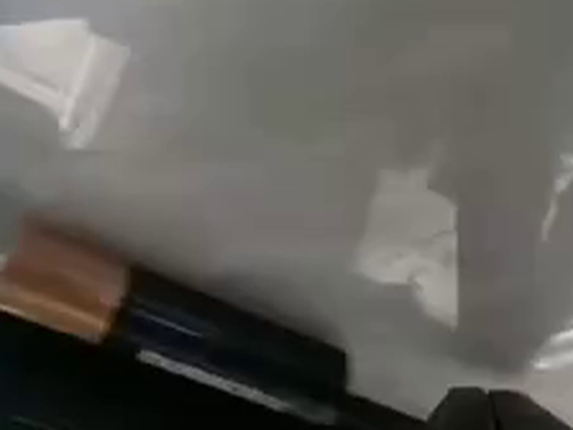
Operator: Any idea how wide the copper-topped battery is (centimeters)?
Robot: 1.4 cm
